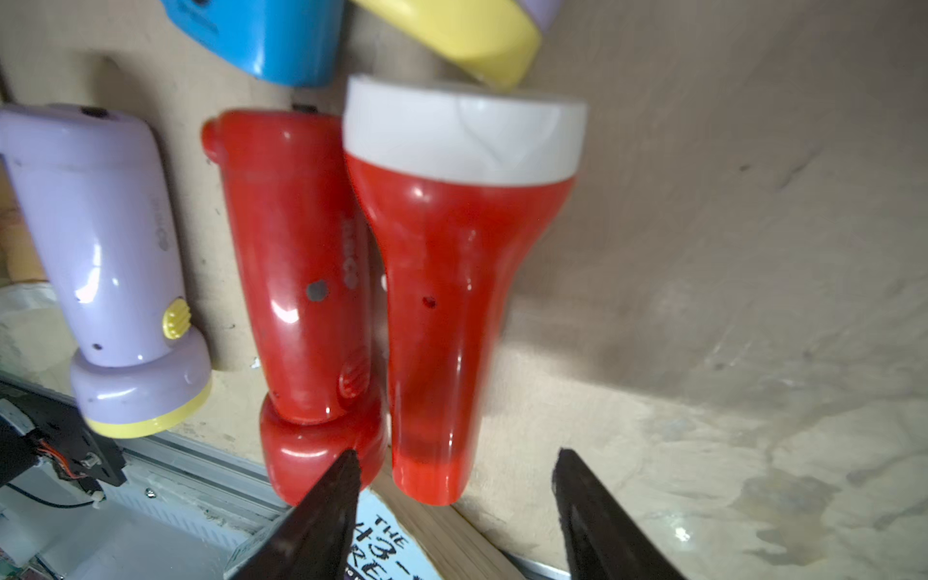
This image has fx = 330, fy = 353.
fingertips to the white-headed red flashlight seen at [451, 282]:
5.8 cm
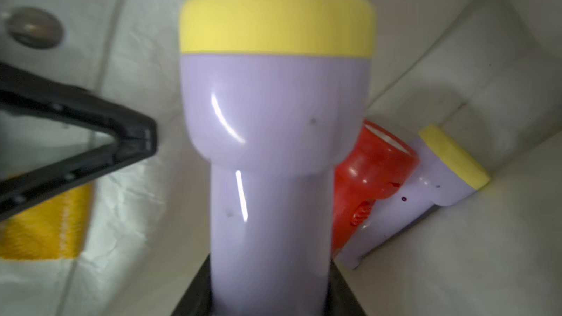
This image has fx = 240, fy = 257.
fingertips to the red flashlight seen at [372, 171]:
8.4 cm
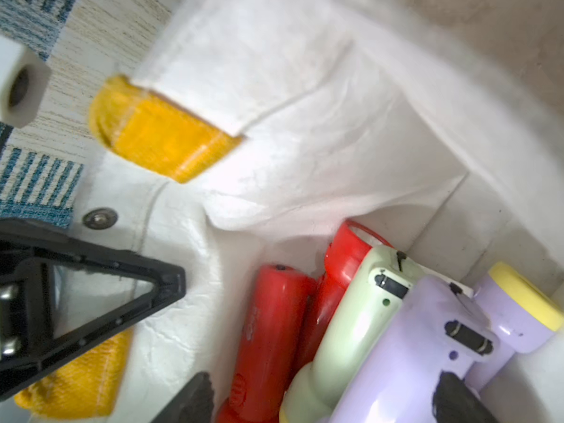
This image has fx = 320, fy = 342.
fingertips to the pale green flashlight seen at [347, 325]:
7.7 cm
